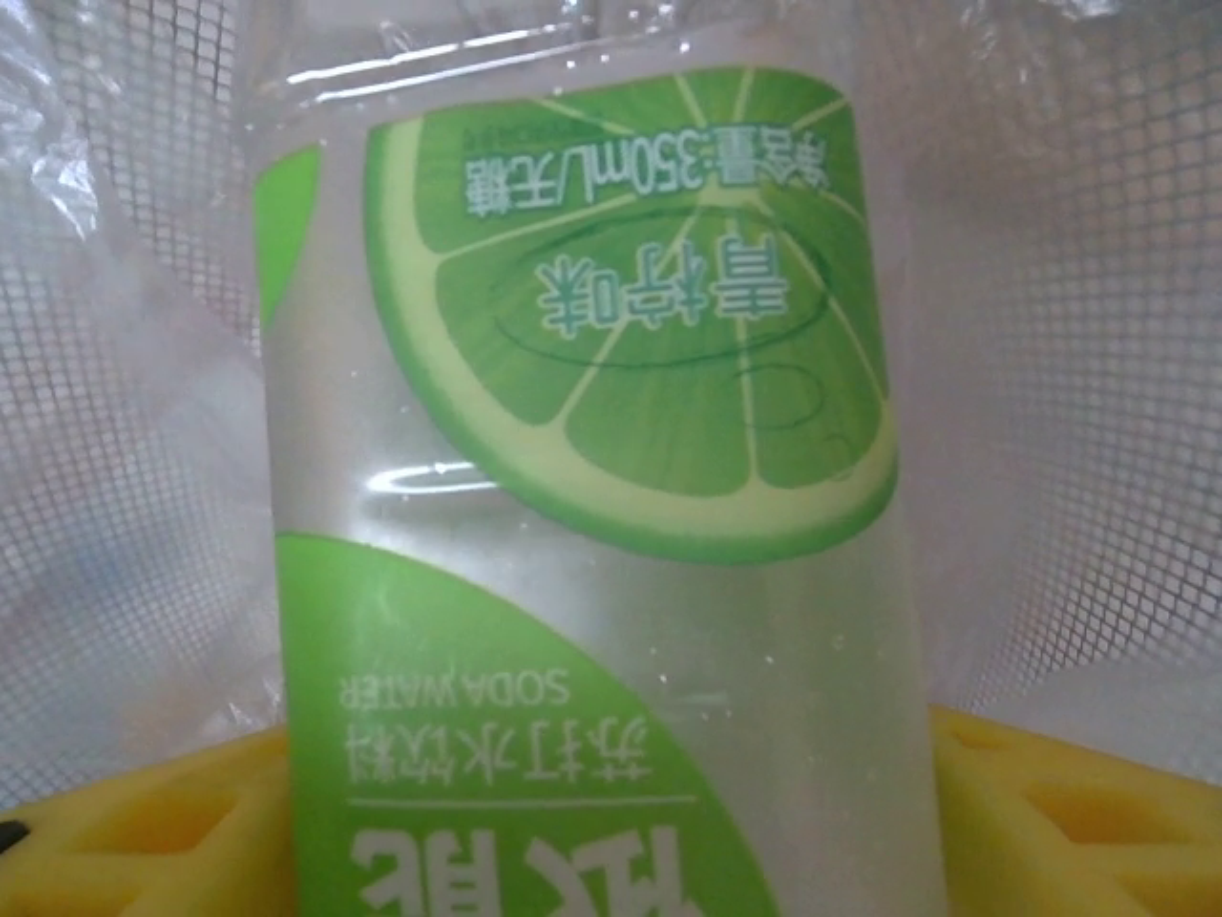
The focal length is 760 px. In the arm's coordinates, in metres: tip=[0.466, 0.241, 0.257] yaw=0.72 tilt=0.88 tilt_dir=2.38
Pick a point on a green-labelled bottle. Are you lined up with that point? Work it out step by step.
Green-labelled bottle: pixel (592, 497)
Going straight down, the gripper lands at: (627, 745)
Gap right in the image ≈ 0.002 m
Gap up in the image ≈ 0.016 m
Image right, in the arm's axes = (cos(yaw), sin(yaw)) = (cos(0.72), sin(0.72)) = (0.752, 0.659)
Image up, in the arm's axes = (-sin(yaw), cos(yaw)) = (-0.659, 0.752)
Move = gap right × image right + gap up × image up = 0.002 × (0.752, 0.659) + 0.016 × (-0.659, 0.752) = (-0.009, 0.013) m
Goal = tip + move = (0.466, 0.241) + (-0.009, 0.013) = (0.457, 0.254) m
Length of the move = √((-0.009)² + 0.013²) = 0.016 m
Lined up (within 0.02 m)? 0.016 < 0.02, so yes
